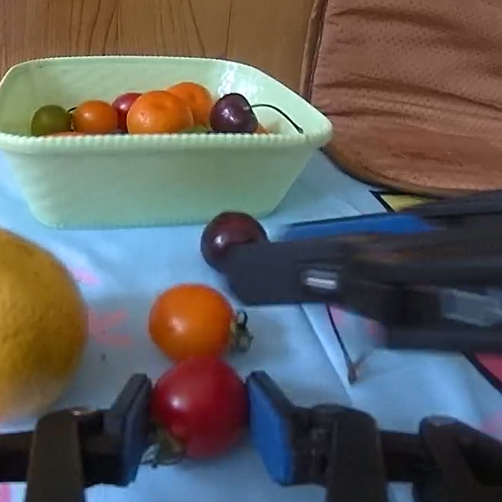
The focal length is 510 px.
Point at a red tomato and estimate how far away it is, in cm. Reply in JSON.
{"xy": [200, 403], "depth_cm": 13.5}
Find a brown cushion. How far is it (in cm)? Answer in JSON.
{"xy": [456, 47], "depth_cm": 39.7}
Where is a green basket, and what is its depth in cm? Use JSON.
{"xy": [152, 186], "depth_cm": 22.8}
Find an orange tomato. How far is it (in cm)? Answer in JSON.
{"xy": [191, 320], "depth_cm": 16.8}
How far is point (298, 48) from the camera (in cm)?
39.8
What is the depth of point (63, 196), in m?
0.225
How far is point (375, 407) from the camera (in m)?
0.173
